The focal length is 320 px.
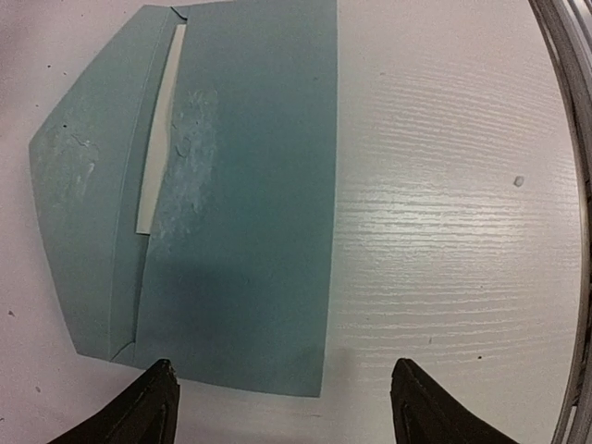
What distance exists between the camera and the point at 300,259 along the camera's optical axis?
140 mm

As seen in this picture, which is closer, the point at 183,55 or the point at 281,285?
the point at 281,285

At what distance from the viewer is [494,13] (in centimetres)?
15.6

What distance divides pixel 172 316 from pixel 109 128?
112 millimetres

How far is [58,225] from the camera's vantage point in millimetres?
153

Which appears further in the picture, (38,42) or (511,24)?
(38,42)

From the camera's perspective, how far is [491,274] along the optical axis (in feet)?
0.437

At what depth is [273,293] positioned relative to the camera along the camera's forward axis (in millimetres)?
139

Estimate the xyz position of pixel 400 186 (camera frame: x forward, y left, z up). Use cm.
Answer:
(14.3, -5.4, 1.4)

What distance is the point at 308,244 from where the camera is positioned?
0.141 metres

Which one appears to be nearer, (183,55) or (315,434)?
(315,434)

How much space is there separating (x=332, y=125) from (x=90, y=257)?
146mm

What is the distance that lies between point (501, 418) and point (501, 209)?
0.382 ft

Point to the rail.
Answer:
[583,185]

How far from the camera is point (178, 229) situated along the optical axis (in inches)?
5.74

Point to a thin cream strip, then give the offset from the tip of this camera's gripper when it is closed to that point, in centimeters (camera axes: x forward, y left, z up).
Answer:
(160,140), offset (6.1, 6.7, 9.3)

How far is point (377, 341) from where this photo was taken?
13.3cm

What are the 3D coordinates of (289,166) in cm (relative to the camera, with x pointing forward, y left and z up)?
(14.7, -0.1, 2.4)

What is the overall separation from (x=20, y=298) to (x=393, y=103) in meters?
0.254
